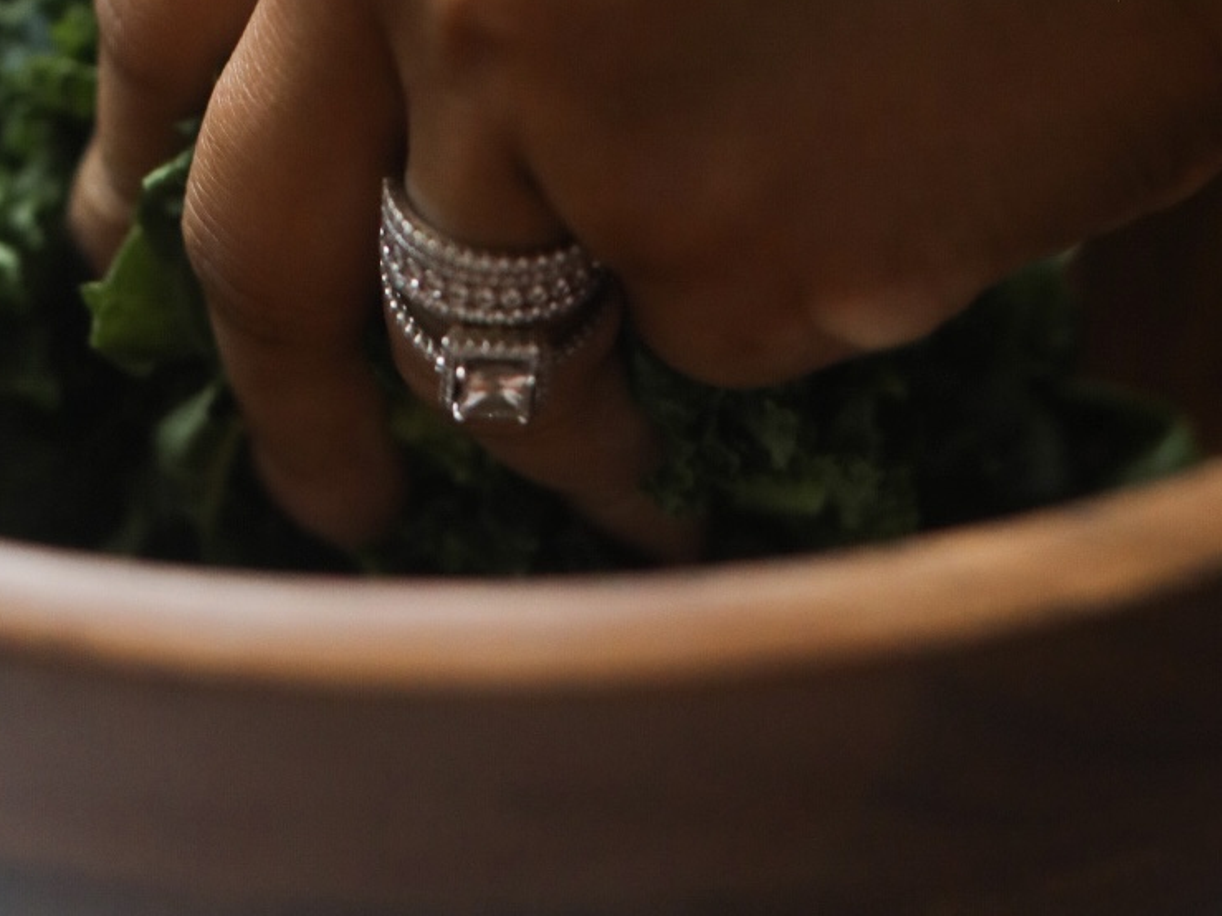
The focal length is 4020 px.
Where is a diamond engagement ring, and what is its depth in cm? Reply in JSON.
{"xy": [488, 311], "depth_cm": 36.3}
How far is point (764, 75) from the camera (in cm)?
34.0
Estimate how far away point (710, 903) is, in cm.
31.8
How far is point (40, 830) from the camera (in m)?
0.316
